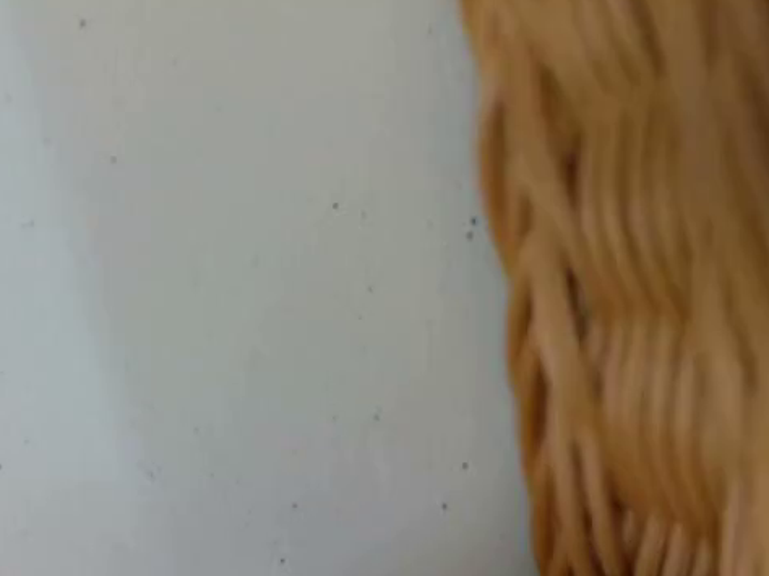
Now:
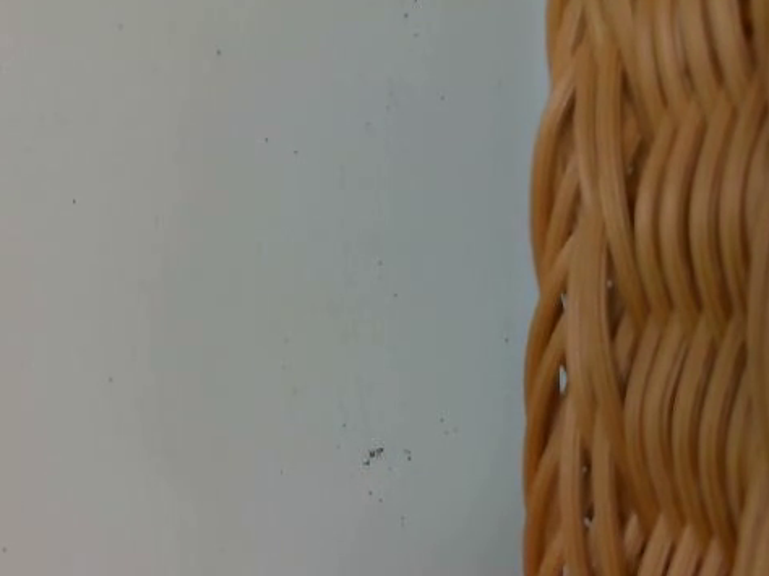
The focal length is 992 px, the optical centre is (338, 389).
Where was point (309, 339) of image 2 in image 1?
out of view
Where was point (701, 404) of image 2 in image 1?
moved
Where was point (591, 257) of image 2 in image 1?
moved
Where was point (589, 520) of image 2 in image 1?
moved
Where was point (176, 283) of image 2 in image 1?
out of view
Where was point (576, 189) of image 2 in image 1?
moved
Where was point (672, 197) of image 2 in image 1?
moved
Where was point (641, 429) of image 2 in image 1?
moved
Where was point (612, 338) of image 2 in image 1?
moved
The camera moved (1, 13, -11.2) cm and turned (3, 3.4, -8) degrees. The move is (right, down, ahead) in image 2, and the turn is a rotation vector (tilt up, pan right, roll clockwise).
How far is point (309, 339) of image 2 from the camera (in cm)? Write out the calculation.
Same point in image 1: out of view, so can't triangulate
Depth by eye ~ 27.3 cm
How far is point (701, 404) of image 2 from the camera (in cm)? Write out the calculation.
Same point in image 1: it moved, so can't triangulate
Depth by eye ~ 11.1 cm
